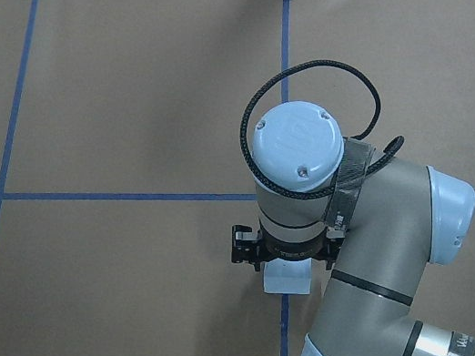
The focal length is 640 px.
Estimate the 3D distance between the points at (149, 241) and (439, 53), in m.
0.53
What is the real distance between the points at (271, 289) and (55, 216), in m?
0.32
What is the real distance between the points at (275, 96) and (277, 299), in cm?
32.3
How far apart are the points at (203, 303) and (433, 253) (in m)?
0.40
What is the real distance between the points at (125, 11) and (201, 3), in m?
0.12
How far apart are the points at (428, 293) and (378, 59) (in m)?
0.38
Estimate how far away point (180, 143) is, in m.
0.93
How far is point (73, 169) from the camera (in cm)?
90.9
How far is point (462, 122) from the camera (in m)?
0.94
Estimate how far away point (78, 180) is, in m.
0.90
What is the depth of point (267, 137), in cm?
51.5
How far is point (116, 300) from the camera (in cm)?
84.6
